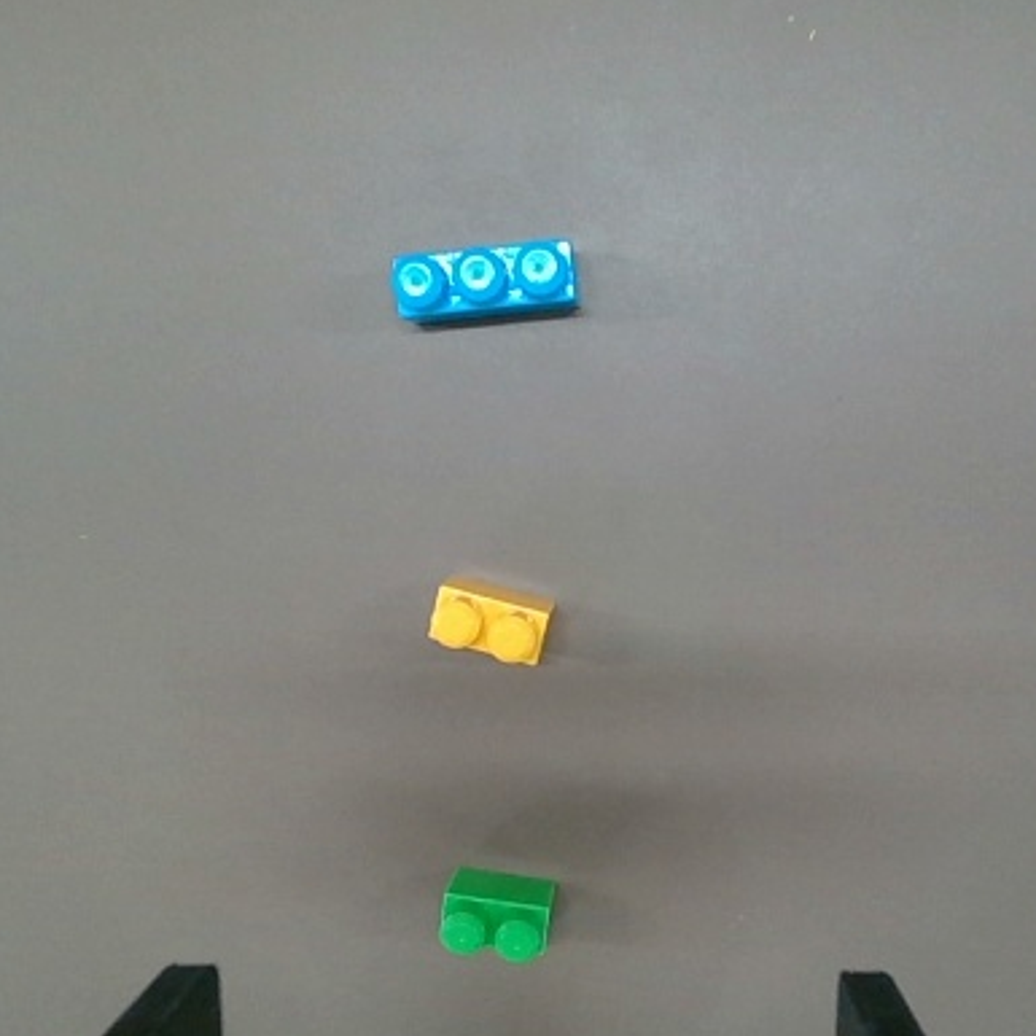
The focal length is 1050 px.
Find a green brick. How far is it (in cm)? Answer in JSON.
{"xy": [499, 910], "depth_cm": 60.5}
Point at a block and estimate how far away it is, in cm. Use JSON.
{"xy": [469, 283], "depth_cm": 54.1}
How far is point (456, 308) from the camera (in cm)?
54.9
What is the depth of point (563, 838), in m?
0.636
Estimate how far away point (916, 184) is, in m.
0.561
